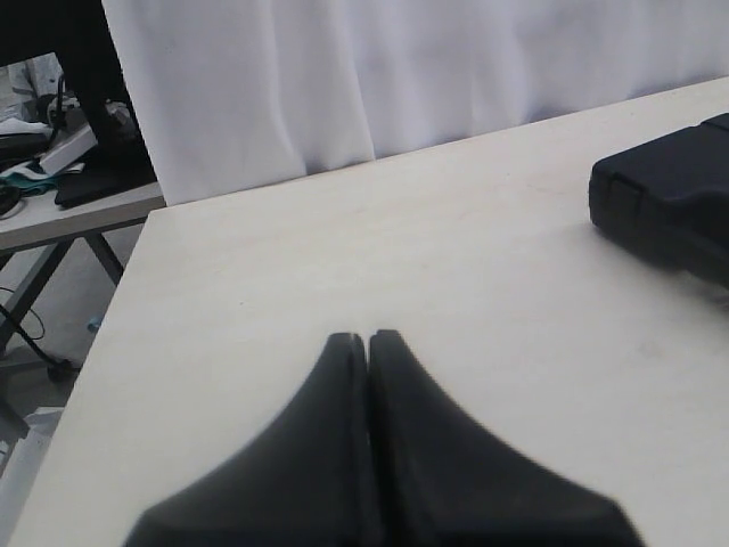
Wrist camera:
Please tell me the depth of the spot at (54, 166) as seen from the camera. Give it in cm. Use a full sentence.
The depth of the spot at (54, 166) is 79.1 centimetres.
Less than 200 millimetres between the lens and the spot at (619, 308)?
No
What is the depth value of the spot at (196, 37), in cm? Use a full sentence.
The distance between the lens and the spot at (196, 37) is 58.3 centimetres.
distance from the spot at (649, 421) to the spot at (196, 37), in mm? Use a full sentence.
The distance separating the spot at (649, 421) and the spot at (196, 37) is roughly 529 millimetres.
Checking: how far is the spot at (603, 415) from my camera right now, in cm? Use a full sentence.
Relative to the camera, the spot at (603, 415) sits at a depth of 31.8 centimetres.
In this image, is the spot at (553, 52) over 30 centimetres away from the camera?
Yes
